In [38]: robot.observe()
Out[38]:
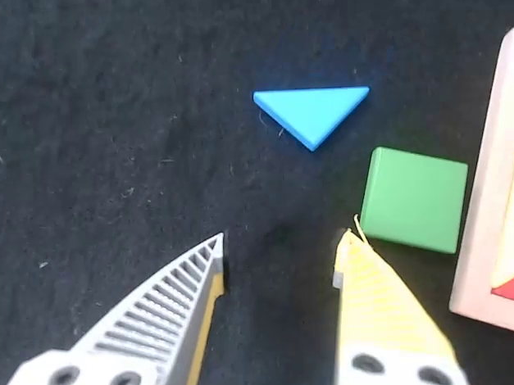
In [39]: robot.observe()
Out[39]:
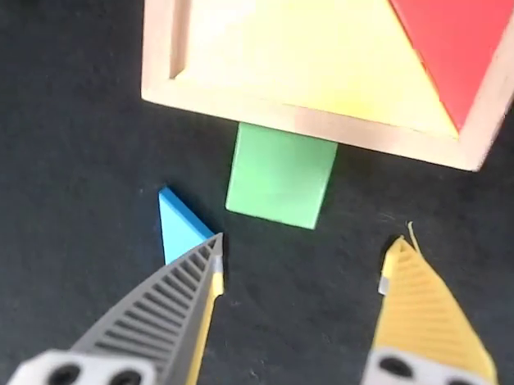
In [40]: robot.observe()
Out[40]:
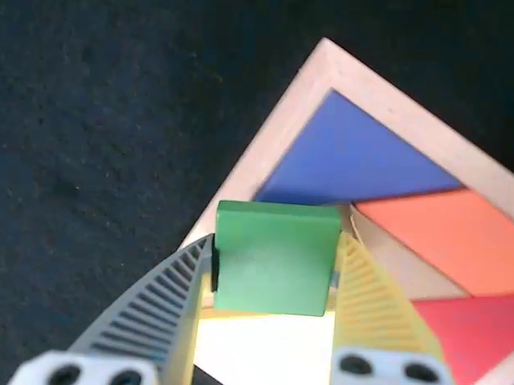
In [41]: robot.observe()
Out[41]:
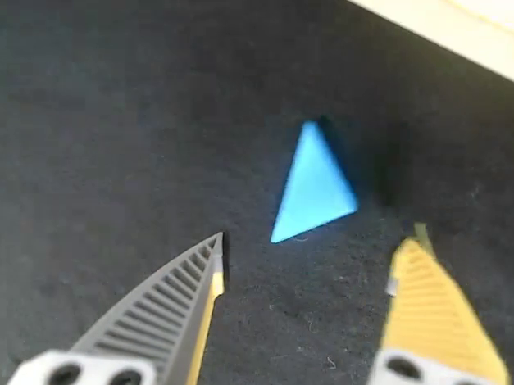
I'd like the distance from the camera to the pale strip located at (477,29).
108 mm
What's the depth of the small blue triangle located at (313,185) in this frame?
135 mm
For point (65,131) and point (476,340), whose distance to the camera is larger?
Point (65,131)
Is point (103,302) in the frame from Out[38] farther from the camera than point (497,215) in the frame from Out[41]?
Yes
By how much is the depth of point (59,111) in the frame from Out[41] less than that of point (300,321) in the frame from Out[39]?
25 mm
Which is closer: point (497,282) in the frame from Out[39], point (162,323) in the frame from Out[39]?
Point (162,323) in the frame from Out[39]
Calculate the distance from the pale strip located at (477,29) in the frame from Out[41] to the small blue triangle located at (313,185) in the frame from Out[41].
67 mm
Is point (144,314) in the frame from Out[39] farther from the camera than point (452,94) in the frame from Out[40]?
No
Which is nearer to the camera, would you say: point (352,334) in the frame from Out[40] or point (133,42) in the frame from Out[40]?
Point (352,334) in the frame from Out[40]
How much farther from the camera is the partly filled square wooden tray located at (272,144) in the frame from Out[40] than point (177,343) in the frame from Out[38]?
38 mm
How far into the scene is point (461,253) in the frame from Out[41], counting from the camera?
138 mm
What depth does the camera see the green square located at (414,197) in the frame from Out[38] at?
144 mm
